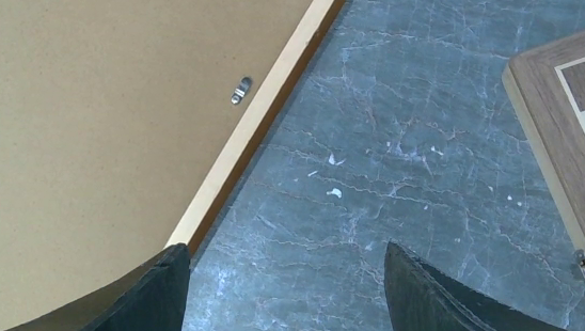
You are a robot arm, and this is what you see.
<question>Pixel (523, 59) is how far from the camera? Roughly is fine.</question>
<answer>Pixel (523, 59) sits 31 centimeters from the camera.</answer>
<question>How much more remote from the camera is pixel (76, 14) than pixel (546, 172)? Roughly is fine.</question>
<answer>From the viewpoint, pixel (76, 14) is farther than pixel (546, 172) by approximately 7 centimeters.</answer>
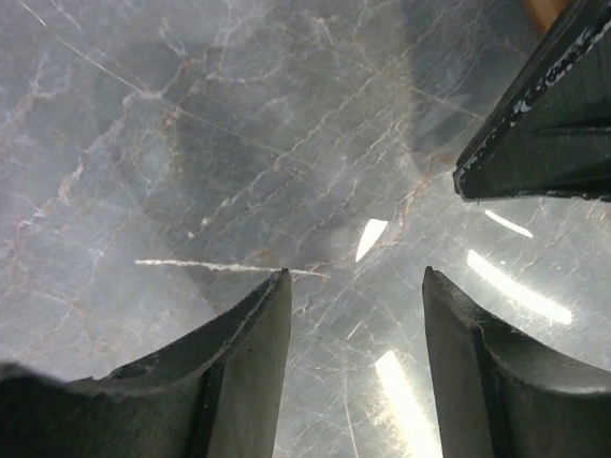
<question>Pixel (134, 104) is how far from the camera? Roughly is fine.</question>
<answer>Pixel (134, 104) sits 15 centimeters from the camera.</answer>
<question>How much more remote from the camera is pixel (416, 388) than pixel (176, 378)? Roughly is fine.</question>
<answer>From the viewpoint, pixel (416, 388) is farther than pixel (176, 378) by approximately 13 centimeters.</answer>
